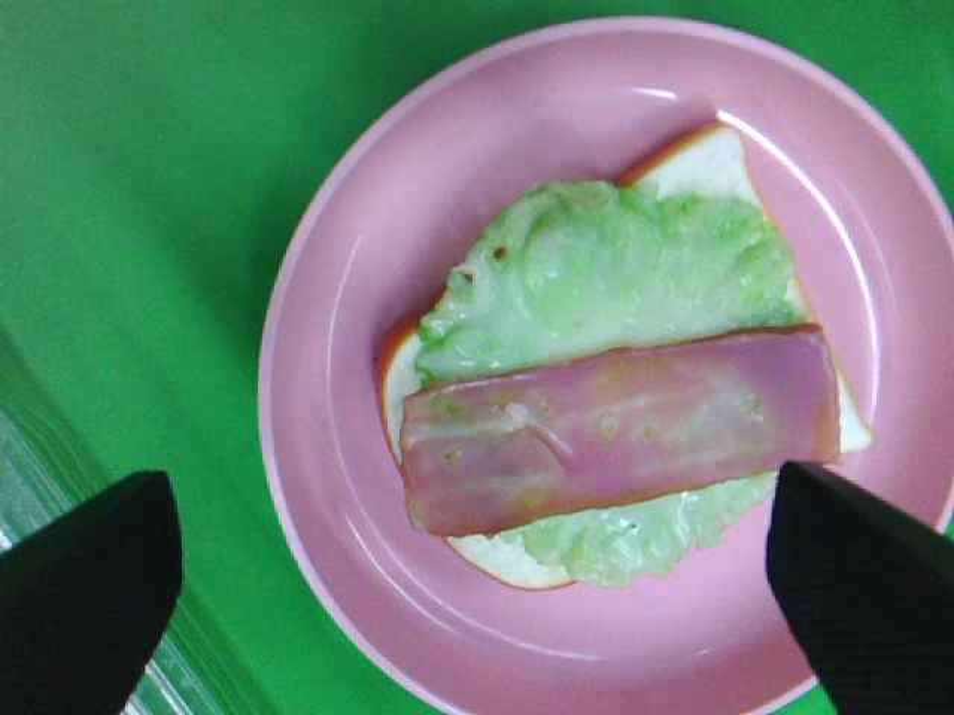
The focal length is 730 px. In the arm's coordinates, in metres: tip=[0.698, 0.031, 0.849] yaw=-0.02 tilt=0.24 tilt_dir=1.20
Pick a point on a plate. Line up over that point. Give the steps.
Plate: at (574, 100)
Spot straight below the gripper: (441, 395)
Error right in the image ≈ 0.038 m
Error up in the image ≈ 0.085 m
Image right, in the arm's axes = (cos(yaw), sin(yaw)) = (cos(-0.02), sin(-0.02)) = (1.000, -0.020)
Image up, in the arm's axes = (-sin(yaw), cos(yaw)) = (0.020, 1.000)
Move = error right * image right + error up * image up = 0.038 * (1.000, -0.020) + 0.085 * (0.020, 1.000) = (0.040, 0.084) m
Target = tip + move = (0.698, 0.031) + (0.040, 0.084) = (0.738, 0.115) m
Distance to move = sqrt(0.040^2 + 0.084^2) = 0.093 m
Lined up before the move (within 0.02 m)? 0.093 >= 0.02, so no
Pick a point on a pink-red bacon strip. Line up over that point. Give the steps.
Pink-red bacon strip: at (628, 425)
Spot straight below the gripper: (441, 395)
Error right in the image ≈ 0.052 m
Error up in the image ≈ -0.007 m
Image right, in the arm's axes = (cos(yaw), sin(yaw)) = (cos(-0.02), sin(-0.02)) = (1.000, -0.020)
Image up, in the arm's axes = (-sin(yaw), cos(yaw)) = (0.020, 1.000)
Move = error right * image right + error up * image up = 0.052 * (1.000, -0.020) + (-0.007) * (0.020, 1.000) = (0.052, -0.008) m
Target = tip + move = (0.698, 0.031) + (0.052, -0.008) = (0.750, 0.023) m
Distance to move = sqrt(0.052^2 + (-0.008)^2) = 0.053 m
Lined up before the move (within 0.02 m)? 0.053 >= 0.02, so no
